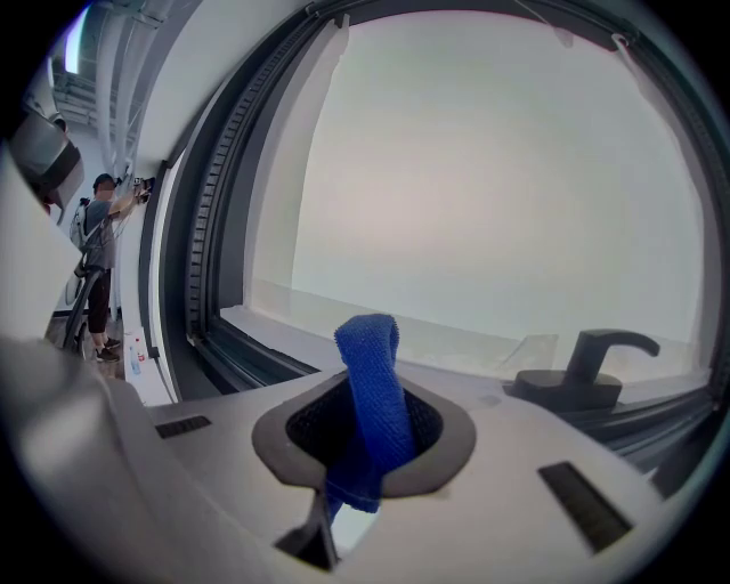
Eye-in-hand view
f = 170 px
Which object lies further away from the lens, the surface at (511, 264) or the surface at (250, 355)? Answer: The surface at (250, 355).
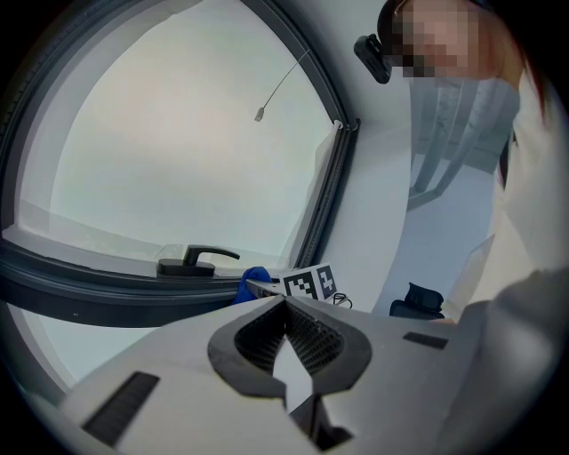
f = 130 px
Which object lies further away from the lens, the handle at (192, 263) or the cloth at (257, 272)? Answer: The cloth.
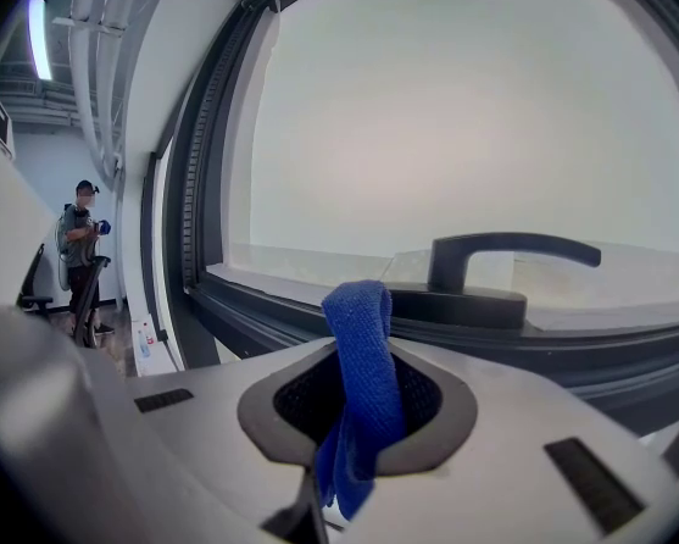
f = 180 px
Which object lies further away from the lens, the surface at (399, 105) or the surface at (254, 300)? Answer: The surface at (254, 300).
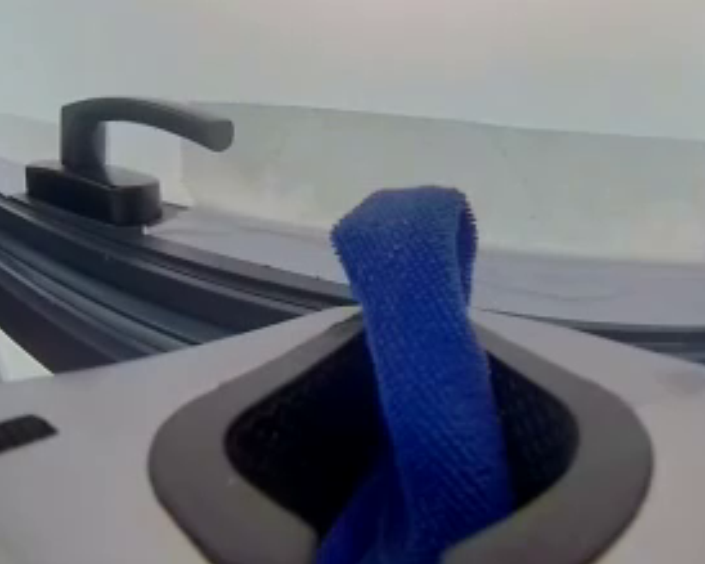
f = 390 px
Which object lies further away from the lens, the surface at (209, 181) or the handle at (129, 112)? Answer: The surface at (209, 181).
